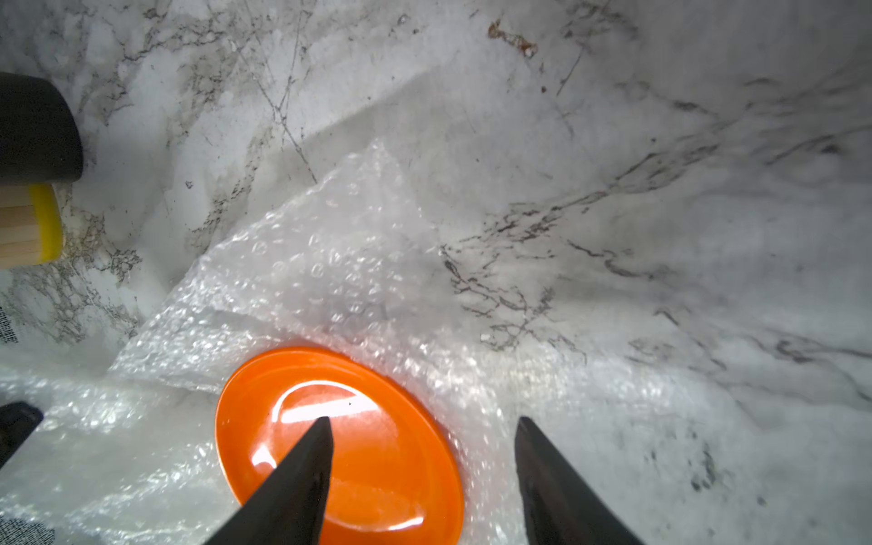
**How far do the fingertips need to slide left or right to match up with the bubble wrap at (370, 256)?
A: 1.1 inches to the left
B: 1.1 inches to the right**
A: 1.1 inches to the left

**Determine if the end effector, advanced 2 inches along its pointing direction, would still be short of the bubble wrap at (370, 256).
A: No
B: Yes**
B: Yes

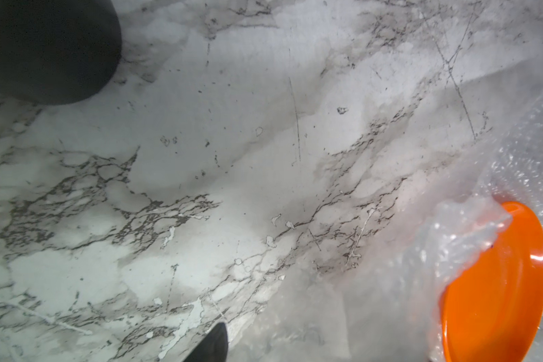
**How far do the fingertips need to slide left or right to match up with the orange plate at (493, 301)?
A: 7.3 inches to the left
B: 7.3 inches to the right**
B: 7.3 inches to the right

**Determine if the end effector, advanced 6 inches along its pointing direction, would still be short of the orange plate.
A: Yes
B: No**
B: No

